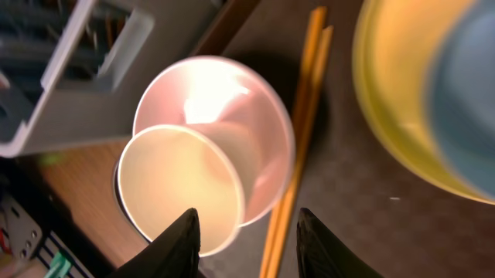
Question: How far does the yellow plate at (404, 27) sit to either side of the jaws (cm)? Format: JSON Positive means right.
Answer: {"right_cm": 10.2}

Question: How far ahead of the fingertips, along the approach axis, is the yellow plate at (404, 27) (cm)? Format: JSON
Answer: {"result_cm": 10.4}

